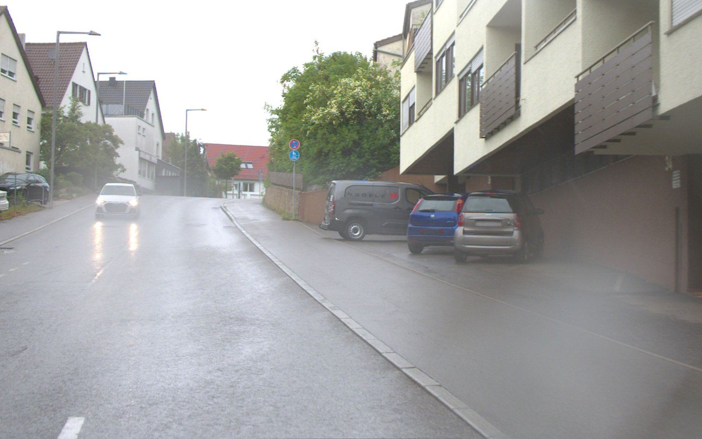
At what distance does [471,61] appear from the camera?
3292 cm

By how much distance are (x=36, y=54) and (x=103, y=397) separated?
71.9 metres

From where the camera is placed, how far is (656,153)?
65.7 feet

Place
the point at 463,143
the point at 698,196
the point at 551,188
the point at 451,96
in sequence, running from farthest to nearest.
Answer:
1. the point at 451,96
2. the point at 463,143
3. the point at 551,188
4. the point at 698,196

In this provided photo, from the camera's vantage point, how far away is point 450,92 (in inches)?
1488

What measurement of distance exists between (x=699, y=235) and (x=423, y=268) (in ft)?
22.7

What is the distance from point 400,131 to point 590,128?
3102cm

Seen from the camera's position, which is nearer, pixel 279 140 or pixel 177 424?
pixel 177 424

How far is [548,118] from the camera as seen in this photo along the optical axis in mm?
23469

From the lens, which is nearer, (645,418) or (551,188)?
(645,418)

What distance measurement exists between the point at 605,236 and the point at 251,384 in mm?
16705

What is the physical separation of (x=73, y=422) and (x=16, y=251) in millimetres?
22765

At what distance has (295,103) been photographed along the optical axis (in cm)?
5599

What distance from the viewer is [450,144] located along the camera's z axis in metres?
37.6

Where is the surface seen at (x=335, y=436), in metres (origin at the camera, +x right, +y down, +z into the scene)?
(-0.10, 1.41, 8.21)

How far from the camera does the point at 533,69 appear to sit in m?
24.9

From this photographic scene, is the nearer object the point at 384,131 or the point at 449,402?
the point at 449,402

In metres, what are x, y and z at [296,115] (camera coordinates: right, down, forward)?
(-2.41, -4.55, 55.41)

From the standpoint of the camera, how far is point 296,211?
5560cm

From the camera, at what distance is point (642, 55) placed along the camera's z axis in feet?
67.1

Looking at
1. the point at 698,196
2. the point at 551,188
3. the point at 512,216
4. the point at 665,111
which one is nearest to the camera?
the point at 665,111

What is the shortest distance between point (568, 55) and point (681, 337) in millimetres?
9375

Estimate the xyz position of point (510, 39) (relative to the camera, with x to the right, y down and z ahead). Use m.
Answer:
(3.72, -4.17, 29.22)
